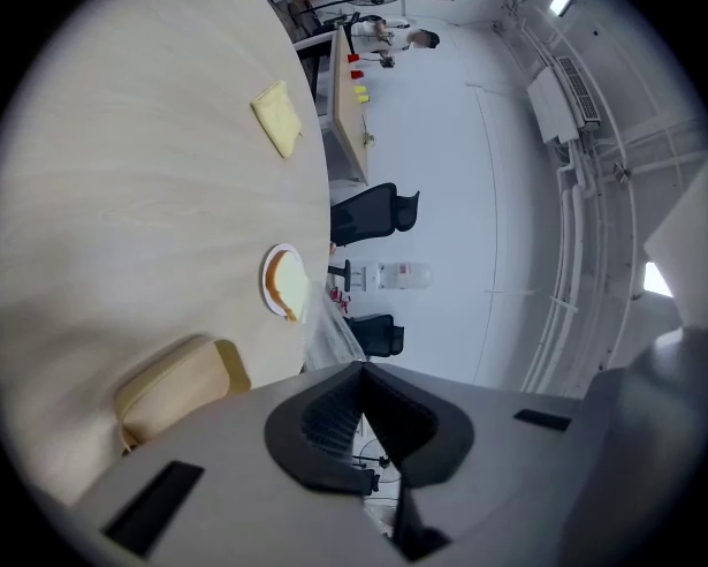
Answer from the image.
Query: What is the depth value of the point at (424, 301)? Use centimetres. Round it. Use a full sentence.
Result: In camera coordinates, the point at (424, 301) has a depth of 169 centimetres.
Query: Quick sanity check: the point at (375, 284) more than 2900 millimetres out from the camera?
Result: No
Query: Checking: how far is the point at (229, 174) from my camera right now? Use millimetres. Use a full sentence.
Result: The point at (229, 174) sits 199 millimetres from the camera.
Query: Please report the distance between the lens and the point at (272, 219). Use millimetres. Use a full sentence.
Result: The distance between the lens and the point at (272, 219) is 311 millimetres.
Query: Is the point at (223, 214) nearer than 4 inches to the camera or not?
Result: No
